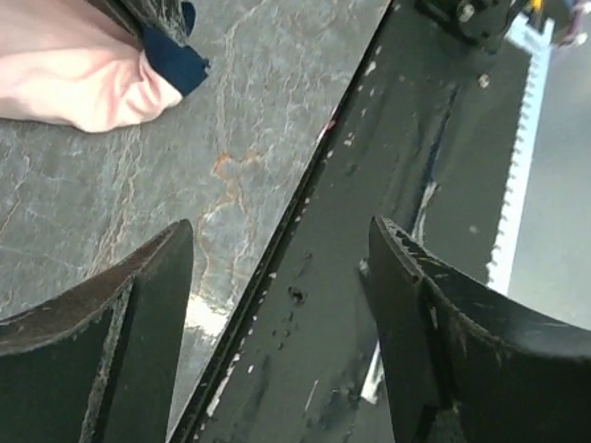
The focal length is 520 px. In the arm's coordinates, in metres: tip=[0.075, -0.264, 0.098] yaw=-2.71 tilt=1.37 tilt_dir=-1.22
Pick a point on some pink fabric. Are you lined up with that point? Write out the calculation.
Pink fabric: pixel (4, 46)
Spot straight below the gripper: (203, 301)
Offset right in the picture ~ -0.098 m
Offset up in the picture ~ 0.093 m
Picture right, in the arm's axes = (cos(yaw), sin(yaw)) = (cos(-2.71), sin(-2.71)) = (-0.908, -0.418)
Picture up, in the arm's axes = (-sin(yaw), cos(yaw)) = (0.418, -0.908)
Move = offset right * picture right + offset up * picture up = -0.098 * (-0.908, -0.418) + 0.093 * (0.418, -0.908) = (0.128, -0.043) m
New position = tip + move = (0.075, -0.264) + (0.128, -0.043) = (0.203, -0.307) m
Distance to move = sqrt(0.128**2 + (-0.043)**2) = 0.135 m
Lined up (within 0.02 m)? 0.135 >= 0.02, so no
